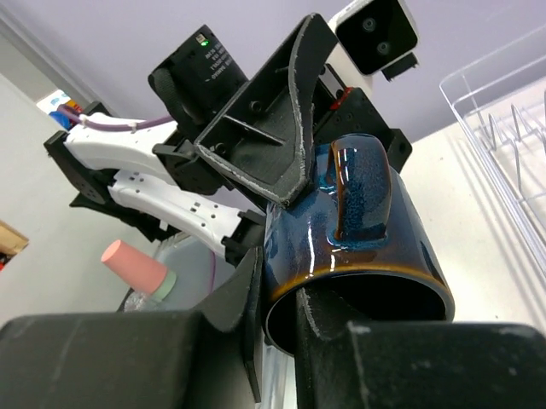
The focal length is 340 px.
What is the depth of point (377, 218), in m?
0.103
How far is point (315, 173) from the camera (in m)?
0.125
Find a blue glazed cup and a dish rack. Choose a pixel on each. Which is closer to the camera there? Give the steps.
Blue glazed cup: pixel (355, 232), depth: about 10.4 cm
Dish rack: pixel (496, 95), depth: about 57.3 cm
Compare the depths: 10.4 < 57.3
Closer: blue glazed cup
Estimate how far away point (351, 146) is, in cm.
10.3
